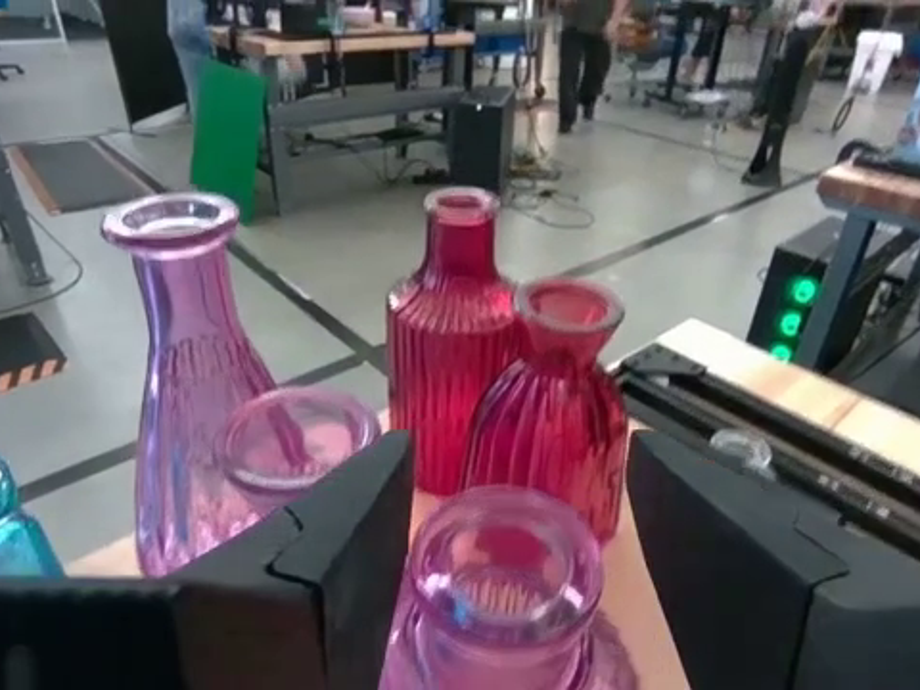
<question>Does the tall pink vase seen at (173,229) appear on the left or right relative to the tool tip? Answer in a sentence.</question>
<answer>To line up with the tall pink vase seen at (173,229), the gripper must shift left.</answer>
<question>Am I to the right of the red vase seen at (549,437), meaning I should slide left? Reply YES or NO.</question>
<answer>NO</answer>
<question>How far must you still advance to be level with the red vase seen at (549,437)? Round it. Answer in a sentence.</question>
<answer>Ignoring sideways offset, the red vase seen at (549,437) is ahead of the fingertips along the tool axis by 0.10 m.</answer>
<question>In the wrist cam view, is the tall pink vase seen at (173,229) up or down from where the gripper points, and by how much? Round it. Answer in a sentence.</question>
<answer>Viewed through the wrist-mounted camera, the tall pink vase seen at (173,229) is displaced vertically from the gripper's boresight by 0.03 m up.</answer>
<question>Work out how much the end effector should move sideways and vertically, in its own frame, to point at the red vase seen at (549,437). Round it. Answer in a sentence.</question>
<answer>To center the red vase seen at (549,437) on the tool axis, the gripper moves 0.02 m right and 0.05 m down.</answer>
